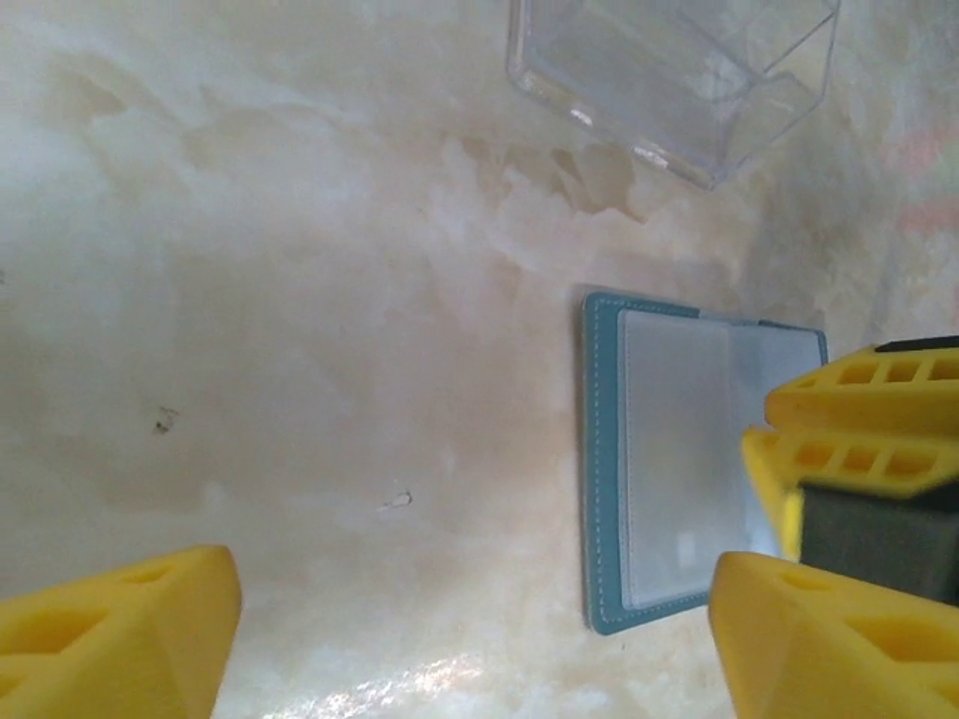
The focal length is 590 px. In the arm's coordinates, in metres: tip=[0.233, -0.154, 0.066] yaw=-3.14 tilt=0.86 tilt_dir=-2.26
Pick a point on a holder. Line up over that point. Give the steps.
Holder: at (681, 459)
Where the gripper would land: (336, 544)
Gap right in the image ≈ 0.117 m
Gap up in the image ≈ 0.021 m
Image right, in the arm's axes = (cos(yaw), sin(yaw)) = (cos(-3.14), sin(-3.14)) = (-1.000, -0.002)
Image up, in the arm's axes = (-sin(yaw), cos(yaw)) = (0.002, -1.000)
Move = gap right × image right + gap up × image up = 0.117 × (-1.000, -0.002) + 0.021 × (0.002, -1.000) = (-0.117, -0.021) m
New position = tip + move = (0.233, -0.154) + (-0.117, -0.021) = (0.116, -0.175) m
Distance to move = √((-0.117)² + (-0.021)²) = 0.119 m
Already lined up (within 0.02 m)? 0.119 ≥ 0.02, so no
